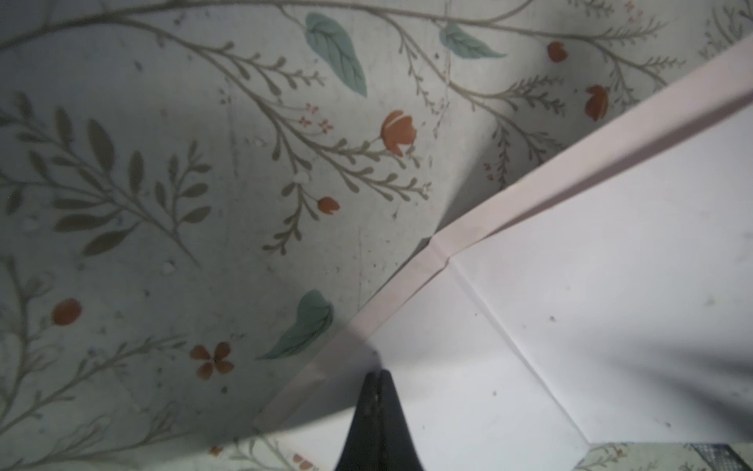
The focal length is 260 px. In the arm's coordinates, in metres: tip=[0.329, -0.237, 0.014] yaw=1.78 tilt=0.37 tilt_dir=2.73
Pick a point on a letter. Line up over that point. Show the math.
Letter: at (571, 326)
Going straight down, the gripper lands at: (372, 382)
Error right in the image ≈ 0.069 m
Error up in the image ≈ 0.020 m
Image right, in the arm's axes = (cos(yaw), sin(yaw)) = (cos(1.78), sin(1.78)) = (-0.208, 0.978)
Image up, in the arm's axes = (-sin(yaw), cos(yaw)) = (-0.978, -0.208)
Move = error right × image right + error up × image up = 0.069 × (-0.208, 0.978) + 0.020 × (-0.978, -0.208) = (-0.034, 0.063) m
New position = tip + move = (0.329, -0.237) + (-0.034, 0.063) = (0.295, -0.174) m
Length of the move = √((-0.034)² + 0.063²) = 0.072 m
Already lined up (within 0.02 m)? 0.072 ≥ 0.02, so no
